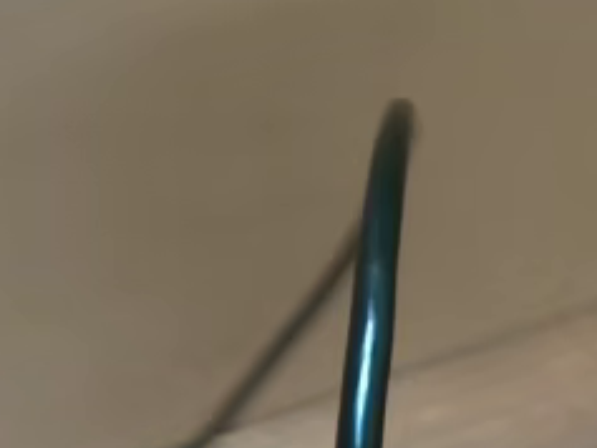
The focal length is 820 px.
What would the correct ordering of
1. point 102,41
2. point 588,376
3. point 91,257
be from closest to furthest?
1. point 102,41
2. point 91,257
3. point 588,376

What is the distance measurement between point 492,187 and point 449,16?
11.7cm

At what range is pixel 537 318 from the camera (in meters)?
0.525

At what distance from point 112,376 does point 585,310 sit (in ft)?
1.006

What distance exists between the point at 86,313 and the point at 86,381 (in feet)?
0.175

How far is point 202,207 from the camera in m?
0.348

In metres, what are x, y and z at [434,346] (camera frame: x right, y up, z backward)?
(0.086, -0.076, -0.504)

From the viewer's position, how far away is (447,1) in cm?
30.6

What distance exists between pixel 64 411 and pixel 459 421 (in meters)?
0.228

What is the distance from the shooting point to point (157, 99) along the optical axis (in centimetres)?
29.9

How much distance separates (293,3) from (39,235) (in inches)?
5.32

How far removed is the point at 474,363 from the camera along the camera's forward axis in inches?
20.23

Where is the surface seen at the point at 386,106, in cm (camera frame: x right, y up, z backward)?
(3.7, 4.8, -33.6)

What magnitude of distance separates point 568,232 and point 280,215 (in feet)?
0.611

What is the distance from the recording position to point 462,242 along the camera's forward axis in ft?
1.412

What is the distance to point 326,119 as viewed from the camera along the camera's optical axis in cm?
33.3

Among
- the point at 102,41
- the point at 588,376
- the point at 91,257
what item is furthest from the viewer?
the point at 588,376

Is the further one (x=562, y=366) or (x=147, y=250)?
(x=562, y=366)

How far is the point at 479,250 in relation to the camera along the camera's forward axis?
0.440 metres

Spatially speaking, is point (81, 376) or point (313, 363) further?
point (313, 363)

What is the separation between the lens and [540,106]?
1.211 feet

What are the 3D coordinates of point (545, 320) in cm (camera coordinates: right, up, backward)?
(16.4, -6.4, -52.8)

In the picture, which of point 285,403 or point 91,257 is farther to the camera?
point 285,403
